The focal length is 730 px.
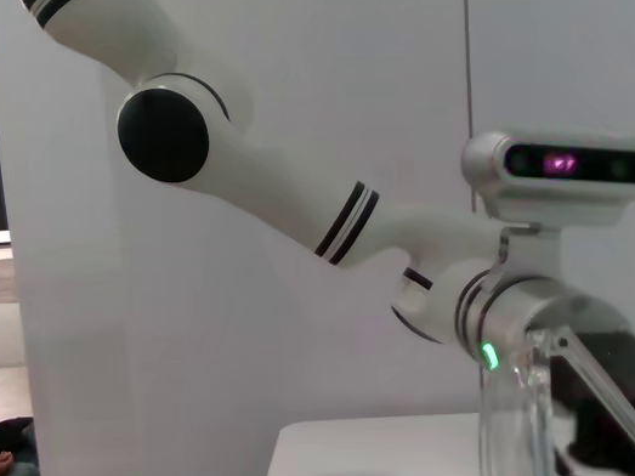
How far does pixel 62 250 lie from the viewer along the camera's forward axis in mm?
1356

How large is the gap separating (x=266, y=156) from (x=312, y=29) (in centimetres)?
34.1

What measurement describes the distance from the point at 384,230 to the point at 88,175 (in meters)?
0.999

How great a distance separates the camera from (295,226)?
17.36 inches

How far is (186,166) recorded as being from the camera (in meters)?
0.430

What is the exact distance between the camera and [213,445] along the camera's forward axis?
0.829 meters

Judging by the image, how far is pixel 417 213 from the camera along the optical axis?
44.7 cm

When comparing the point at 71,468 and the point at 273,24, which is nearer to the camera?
the point at 273,24

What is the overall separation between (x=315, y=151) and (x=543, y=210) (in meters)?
0.409

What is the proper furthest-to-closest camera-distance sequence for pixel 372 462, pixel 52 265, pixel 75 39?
1. pixel 52 265
2. pixel 372 462
3. pixel 75 39

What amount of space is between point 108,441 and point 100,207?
441mm

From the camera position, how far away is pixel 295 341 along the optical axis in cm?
80.4

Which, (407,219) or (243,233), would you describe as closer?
(407,219)

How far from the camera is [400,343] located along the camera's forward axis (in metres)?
0.801

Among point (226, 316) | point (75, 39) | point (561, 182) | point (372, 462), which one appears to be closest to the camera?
point (561, 182)

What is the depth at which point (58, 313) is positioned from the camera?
4.512ft

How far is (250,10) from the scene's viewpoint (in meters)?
0.732

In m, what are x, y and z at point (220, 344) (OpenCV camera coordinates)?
(-0.105, 0.116, 0.808)

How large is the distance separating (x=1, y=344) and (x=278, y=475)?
8.833 feet

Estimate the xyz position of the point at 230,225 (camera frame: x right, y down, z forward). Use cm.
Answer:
(-9.2, -1.4, 78.1)

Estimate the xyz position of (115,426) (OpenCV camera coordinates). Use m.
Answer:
(-0.374, 0.351, 1.402)

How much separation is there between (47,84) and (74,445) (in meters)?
0.664

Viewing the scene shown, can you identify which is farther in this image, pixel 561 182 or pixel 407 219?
pixel 407 219
